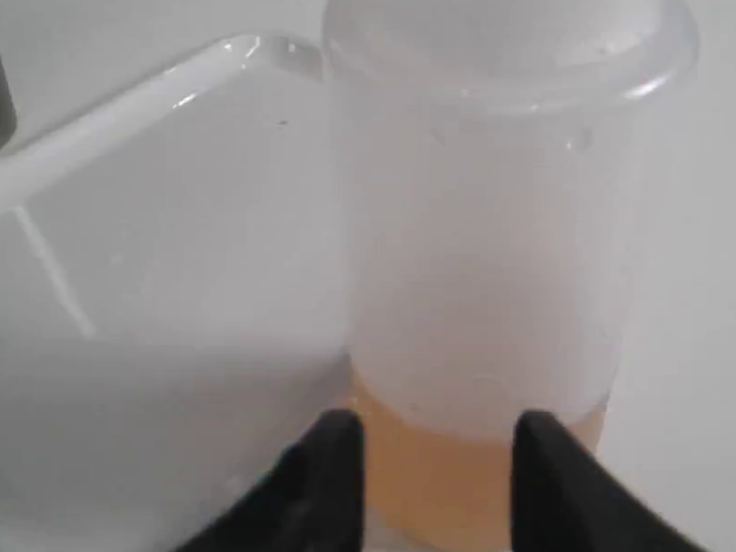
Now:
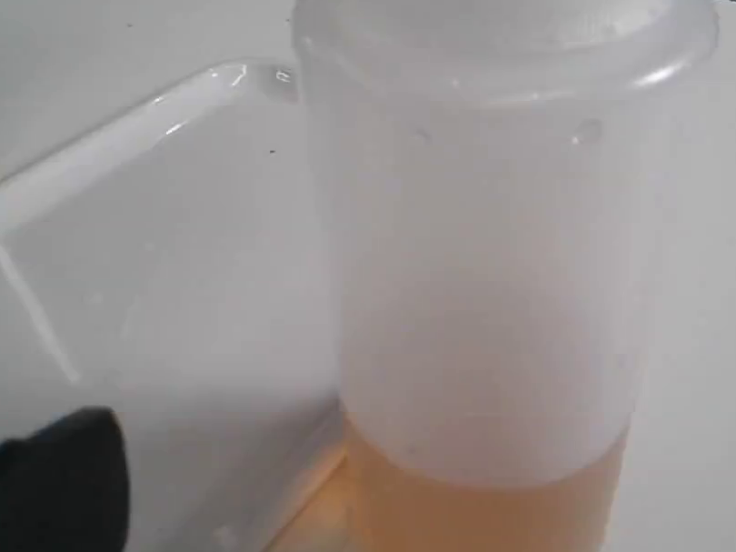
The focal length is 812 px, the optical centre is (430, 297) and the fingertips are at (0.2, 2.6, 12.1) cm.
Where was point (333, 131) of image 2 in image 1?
[354, 128]
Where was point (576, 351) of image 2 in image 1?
[562, 325]
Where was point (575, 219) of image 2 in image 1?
[566, 212]
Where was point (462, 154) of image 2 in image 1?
[469, 154]
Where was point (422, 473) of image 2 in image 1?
[424, 427]
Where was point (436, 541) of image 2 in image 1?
[433, 486]
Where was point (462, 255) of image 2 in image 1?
[465, 241]
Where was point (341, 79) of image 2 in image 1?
[363, 84]
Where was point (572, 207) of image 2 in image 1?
[564, 202]
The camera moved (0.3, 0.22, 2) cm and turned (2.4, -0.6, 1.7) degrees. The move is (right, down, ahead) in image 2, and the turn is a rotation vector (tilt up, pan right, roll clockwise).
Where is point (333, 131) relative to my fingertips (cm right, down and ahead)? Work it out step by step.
Same point in image 1: (354, 128)
Lens distortion: small
Corrected for the turn = (354, 128) rotated by (-2.4, 0.6, -1.7) degrees = (359, 166)
Parallax in y = 166 - 131 = 35 px
Pixels from centre = 166 - 297 = -131 px
Depth = (focal length * move down - pixels from centre * move ahead) / parallax = (812 * 0.22 - (-131) * 2) / 35 = (178.64 - (-262)) / 35 = 440.64 / 35 = 12.6 cm
Right of the camera = (x - centre x) * depth / focal length = (333 - 430) * 12.6 / 812 = -1.5 cm
Down from the camera = (y - centre y) * depth / focal length = (131 - 297) * 12.6 / 812 = -2.6 cm
From the fingertips = (right, down, depth) - fingertips = (-1.5, -2.6, 12.6) - (0.2, 2.6, 12.1) = (-1.7, -5.2, 0.5) cm
Between the fingers? no
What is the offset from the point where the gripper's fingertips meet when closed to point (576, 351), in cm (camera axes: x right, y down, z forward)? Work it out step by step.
Same point in image 1: (562, 325)
Lens distortion: small
Corrected for the turn = (562, 325) rotated by (-2.4, 0.6, -1.7) degrees = (572, 355)
Parallax in x = 572 - 576 = -4 px, too small to triangulate
Estimated depth: about 15.1 cm
Right of the camera = (x - centre x) * depth / focal length = (576 - 430) * 15.1 / 812 = 2.7 cm
Down from the camera = (y - centre y) * depth / focal length = (351 - 297) * 15.1 / 812 = 1.0 cm
From the fingertips = (right, down, depth) - fingertips = (2.7, 1.0, 15.1) - (0.2, 2.6, 12.1) = (2.5, -1.6, 3.0) cm
Between the fingers? no
